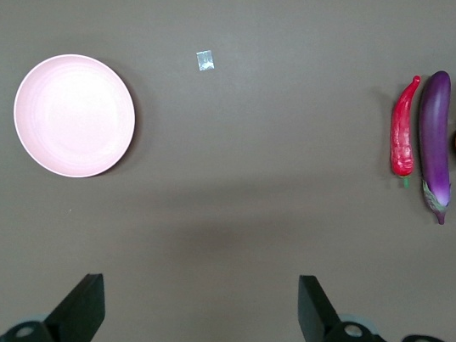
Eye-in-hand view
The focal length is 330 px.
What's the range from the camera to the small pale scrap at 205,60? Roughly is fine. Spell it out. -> fifty-four centimetres
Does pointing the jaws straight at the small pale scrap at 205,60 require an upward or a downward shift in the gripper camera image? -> up
